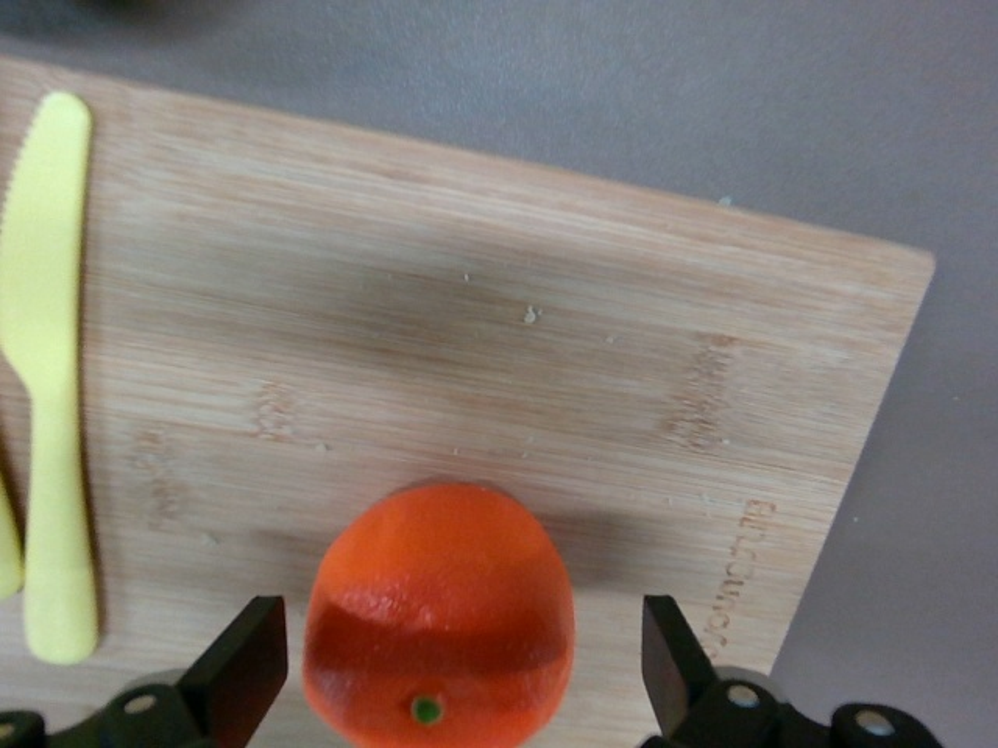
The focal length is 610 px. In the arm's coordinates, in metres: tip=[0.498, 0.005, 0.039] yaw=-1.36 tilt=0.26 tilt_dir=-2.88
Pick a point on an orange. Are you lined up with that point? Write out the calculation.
Orange: at (442, 624)
Going straight down, the gripper lands at: (466, 609)
Error right in the image ≈ -0.004 m
Error up in the image ≈ 0.015 m, after correcting for the viewing angle (in raw pixels, the point is below the landing spot)
Image right, in the arm's axes = (cos(yaw), sin(yaw)) = (cos(-1.36), sin(-1.36)) = (0.209, -0.978)
Image up, in the arm's axes = (-sin(yaw), cos(yaw)) = (0.978, 0.209)
Move = error right × image right + error up × image up = -0.004 × (0.209, -0.978) + 0.015 × (0.978, 0.209) = (0.014, 0.007) m
New position = tip + move = (0.498, 0.005) + (0.014, 0.007) = (0.512, 0.012) m
Length of the move = √(0.014² + 0.007²) = 0.016 m
Lined up (within 0.02 m)? 0.016 < 0.02, so yes
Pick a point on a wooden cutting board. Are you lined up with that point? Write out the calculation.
Wooden cutting board: at (337, 315)
Going straight down, the gripper lands at: (466, 609)
Error right in the image ≈ -0.034 m
Error up in the image ≈ 0.075 m
Image right, in the arm's axes = (cos(yaw), sin(yaw)) = (cos(-1.36), sin(-1.36)) = (0.209, -0.978)
Image up, in the arm's axes = (-sin(yaw), cos(yaw)) = (0.978, 0.209)
Move = error right × image right + error up × image up = -0.034 × (0.209, -0.978) + 0.075 × (0.978, 0.209) = (0.066, 0.049) m
New position = tip + move = (0.498, 0.005) + (0.066, 0.049) = (0.564, 0.054) m
Length of the move = √(0.066² + 0.049²) = 0.082 m
Lined up (within 0.02 m)? 0.082 ≥ 0.02, so no
